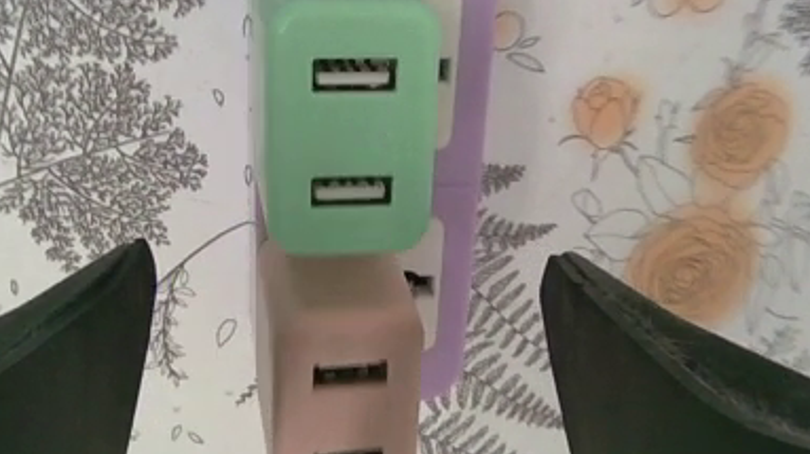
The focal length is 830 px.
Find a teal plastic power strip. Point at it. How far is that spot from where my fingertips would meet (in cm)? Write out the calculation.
Where the fingertips would meet: at (347, 268), depth: about 14.9 cm
Teal plastic power strip: at (350, 47), depth: about 11.9 cm
Ahead = object depth - fingertip depth = 11.9 - 14.9 = -3.0 cm
Right of the fingertips: about 0.1 cm
Down from the fingertips: about -3.5 cm
Distance = sqrt(ahead^2 + right^2 + down^2) = sqrt((-3.0)^2 + 0.1^2 + (-3.5)^2) = 4.6 cm
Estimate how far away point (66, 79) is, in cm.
19.0
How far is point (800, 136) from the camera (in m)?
0.224
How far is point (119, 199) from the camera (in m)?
0.201
